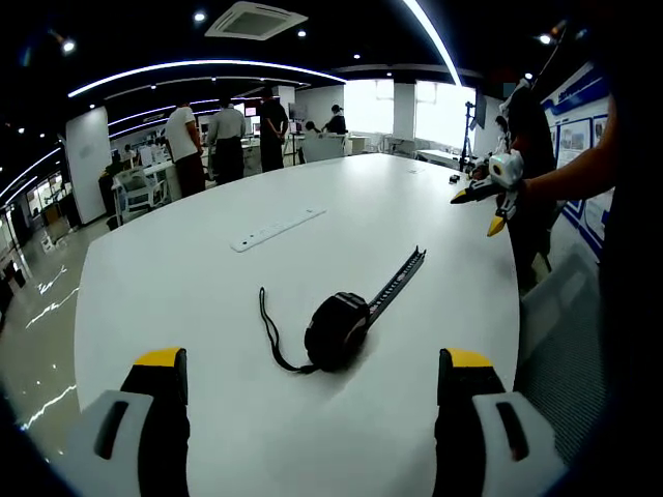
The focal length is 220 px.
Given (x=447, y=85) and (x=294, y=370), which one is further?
(x=447, y=85)

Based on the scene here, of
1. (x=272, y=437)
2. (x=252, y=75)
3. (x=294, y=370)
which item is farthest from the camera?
(x=252, y=75)

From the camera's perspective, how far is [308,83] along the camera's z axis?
5.192 m

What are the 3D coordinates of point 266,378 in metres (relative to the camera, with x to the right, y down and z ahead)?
(-0.067, 0.153, 0.227)

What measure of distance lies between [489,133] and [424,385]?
5.723 meters

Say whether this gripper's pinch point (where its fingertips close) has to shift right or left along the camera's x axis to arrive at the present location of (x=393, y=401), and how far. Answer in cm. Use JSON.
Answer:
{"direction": "right", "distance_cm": 7.9}

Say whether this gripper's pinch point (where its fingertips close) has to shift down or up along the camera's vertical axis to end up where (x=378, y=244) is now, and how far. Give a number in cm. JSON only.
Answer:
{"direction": "up", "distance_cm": 7.5}

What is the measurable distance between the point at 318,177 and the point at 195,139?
2057 millimetres

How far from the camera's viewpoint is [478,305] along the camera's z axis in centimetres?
31.4

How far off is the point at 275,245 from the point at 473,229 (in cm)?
61.1

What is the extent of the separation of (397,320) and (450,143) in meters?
5.721

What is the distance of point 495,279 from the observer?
374 mm

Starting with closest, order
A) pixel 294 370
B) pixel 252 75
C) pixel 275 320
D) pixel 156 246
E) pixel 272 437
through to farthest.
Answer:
pixel 272 437
pixel 294 370
pixel 275 320
pixel 156 246
pixel 252 75

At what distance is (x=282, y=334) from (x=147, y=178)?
271.7 cm

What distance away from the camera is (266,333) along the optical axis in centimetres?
28.5

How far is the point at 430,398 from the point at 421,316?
0.455 ft

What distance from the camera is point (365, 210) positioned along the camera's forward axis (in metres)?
0.657

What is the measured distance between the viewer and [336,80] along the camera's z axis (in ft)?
16.217

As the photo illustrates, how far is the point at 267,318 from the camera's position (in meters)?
0.304

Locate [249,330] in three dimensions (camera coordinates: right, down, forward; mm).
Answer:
(-104, 113, 287)

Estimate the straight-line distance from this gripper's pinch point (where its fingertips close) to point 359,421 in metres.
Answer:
0.147

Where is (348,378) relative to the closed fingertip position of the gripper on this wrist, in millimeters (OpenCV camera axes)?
(29, 93, 115)

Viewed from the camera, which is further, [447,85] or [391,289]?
[447,85]

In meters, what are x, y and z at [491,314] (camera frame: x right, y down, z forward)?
(0.306, 0.112, 0.294)

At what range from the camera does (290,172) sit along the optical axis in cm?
111.7

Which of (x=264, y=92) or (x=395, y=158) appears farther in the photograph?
(x=264, y=92)

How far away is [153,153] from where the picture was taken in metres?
3.576
